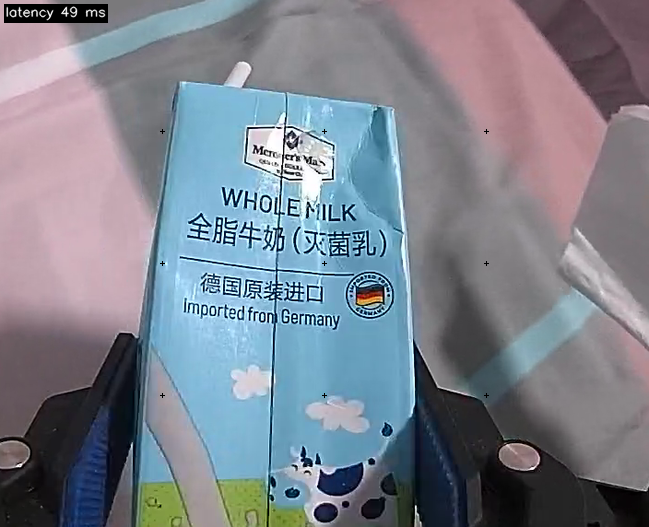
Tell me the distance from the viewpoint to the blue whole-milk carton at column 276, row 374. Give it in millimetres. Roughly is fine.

approximately 95 millimeters

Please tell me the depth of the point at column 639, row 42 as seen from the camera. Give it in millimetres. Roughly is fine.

approximately 505 millimeters

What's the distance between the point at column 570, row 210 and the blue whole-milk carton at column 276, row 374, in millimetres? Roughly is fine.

approximately 216 millimeters

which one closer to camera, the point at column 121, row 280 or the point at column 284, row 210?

the point at column 284, row 210

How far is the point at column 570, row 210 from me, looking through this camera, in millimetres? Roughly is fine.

approximately 261 millimeters

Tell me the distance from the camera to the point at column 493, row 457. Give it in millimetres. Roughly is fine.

approximately 81 millimeters

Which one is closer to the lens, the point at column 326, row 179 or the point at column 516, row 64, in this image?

the point at column 326, row 179

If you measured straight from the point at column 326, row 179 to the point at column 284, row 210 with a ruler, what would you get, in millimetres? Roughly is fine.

approximately 11 millimeters

